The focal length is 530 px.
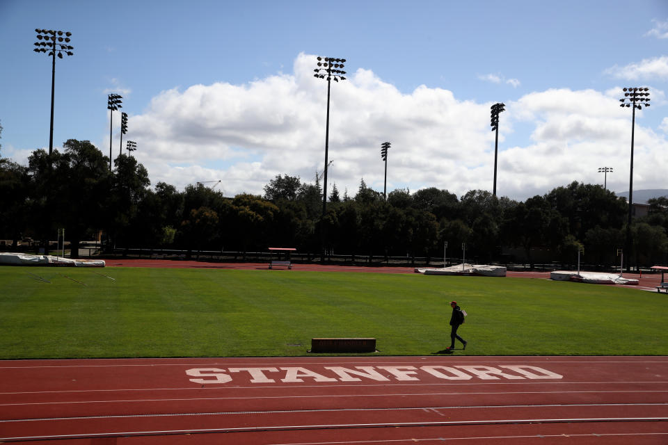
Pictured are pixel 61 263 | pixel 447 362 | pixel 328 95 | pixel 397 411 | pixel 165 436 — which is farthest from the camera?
pixel 328 95

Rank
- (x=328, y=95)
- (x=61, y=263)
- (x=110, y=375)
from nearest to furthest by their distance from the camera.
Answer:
(x=110, y=375) → (x=61, y=263) → (x=328, y=95)

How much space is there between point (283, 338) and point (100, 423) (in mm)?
10355

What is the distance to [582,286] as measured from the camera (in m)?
51.3

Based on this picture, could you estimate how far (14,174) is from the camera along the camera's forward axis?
73750 millimetres

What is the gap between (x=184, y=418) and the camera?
12.6 metres

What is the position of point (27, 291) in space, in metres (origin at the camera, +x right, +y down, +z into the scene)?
(-18.09, 4.09, 31.47)

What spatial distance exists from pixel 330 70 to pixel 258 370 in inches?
2509

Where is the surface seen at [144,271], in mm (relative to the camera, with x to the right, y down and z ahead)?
(-16849, 4359, 47375)

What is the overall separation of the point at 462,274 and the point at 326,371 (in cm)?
4571

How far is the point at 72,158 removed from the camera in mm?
65812

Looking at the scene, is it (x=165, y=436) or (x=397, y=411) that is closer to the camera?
(x=165, y=436)

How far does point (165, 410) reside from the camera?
43.2 feet

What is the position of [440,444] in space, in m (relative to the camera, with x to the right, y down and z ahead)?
(2.32, 4.86, 11.65)

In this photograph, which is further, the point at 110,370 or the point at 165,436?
the point at 110,370

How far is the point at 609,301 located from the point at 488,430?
1273 inches

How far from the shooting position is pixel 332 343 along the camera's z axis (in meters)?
20.1

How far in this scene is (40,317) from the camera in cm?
2438

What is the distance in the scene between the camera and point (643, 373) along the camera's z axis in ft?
61.4

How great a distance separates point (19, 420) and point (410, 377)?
10.8m

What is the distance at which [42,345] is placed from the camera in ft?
63.6

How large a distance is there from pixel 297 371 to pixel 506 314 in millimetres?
17805
